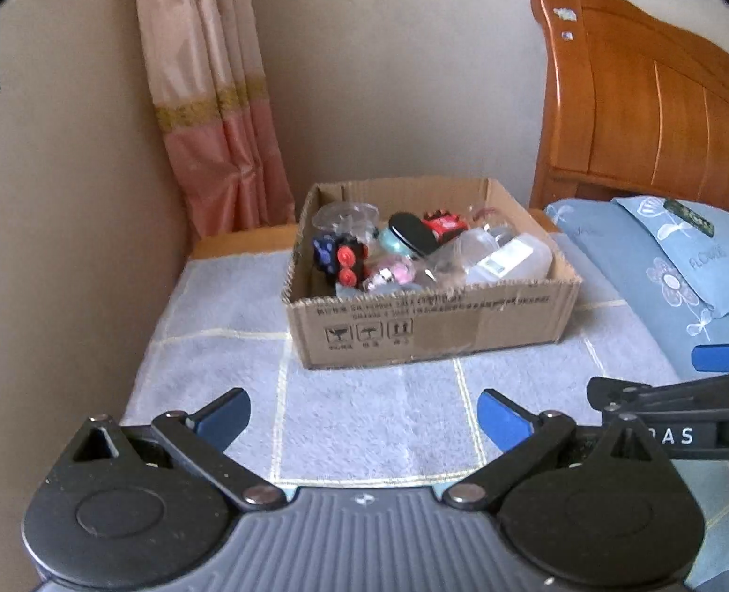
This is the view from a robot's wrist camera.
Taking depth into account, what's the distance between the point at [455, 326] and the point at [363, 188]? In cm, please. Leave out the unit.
25.1
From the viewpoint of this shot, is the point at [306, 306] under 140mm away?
no
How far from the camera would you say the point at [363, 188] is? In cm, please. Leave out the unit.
44.7
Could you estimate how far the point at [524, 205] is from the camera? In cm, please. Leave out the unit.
100.8
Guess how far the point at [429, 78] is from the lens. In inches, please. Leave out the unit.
30.9
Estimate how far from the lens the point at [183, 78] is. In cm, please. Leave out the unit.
47.8
